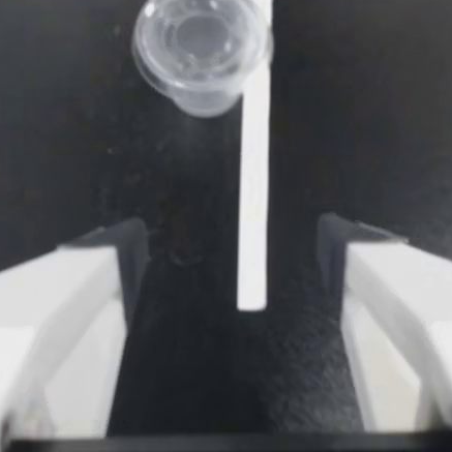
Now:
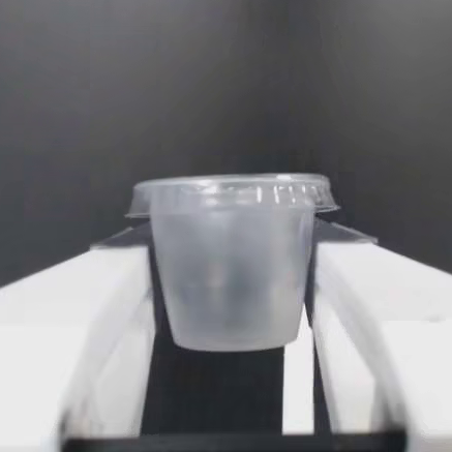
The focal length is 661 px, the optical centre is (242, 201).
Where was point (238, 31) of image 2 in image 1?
out of view
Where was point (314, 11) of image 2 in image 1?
out of view
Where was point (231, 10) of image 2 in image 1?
out of view
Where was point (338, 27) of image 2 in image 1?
out of view
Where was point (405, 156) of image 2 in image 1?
out of view
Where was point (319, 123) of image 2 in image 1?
out of view
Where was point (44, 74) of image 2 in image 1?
out of view
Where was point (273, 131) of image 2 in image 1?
out of view
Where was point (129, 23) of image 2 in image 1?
out of view
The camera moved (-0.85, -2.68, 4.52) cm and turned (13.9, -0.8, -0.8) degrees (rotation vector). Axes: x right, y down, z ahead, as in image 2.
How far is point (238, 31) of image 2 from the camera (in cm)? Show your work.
Match in image 1: out of view, so can't triangulate
Estimated depth ≈ 23.1 cm
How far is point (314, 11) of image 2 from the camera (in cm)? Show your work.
Match in image 1: out of view, so can't triangulate
Estimated depth ≈ 23.2 cm
